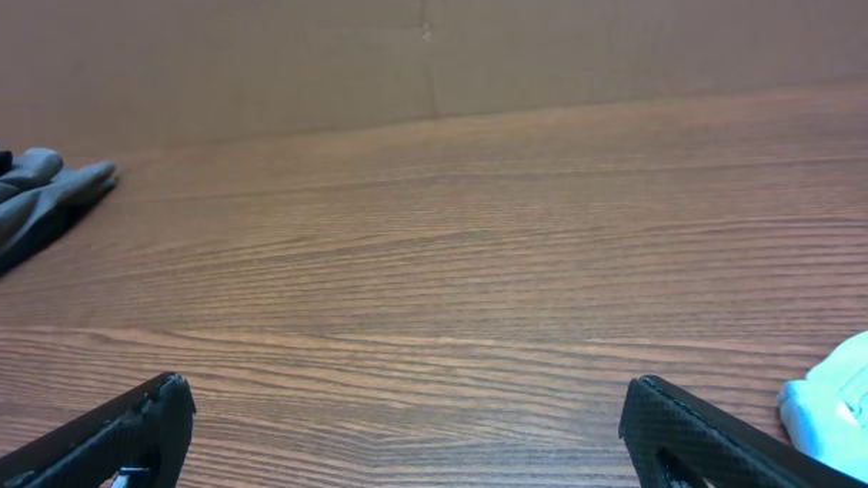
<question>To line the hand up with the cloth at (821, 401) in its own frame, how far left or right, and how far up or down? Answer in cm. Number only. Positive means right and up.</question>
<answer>[19.2, -9.0]</answer>
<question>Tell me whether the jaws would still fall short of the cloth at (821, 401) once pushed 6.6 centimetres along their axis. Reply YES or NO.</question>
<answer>YES</answer>
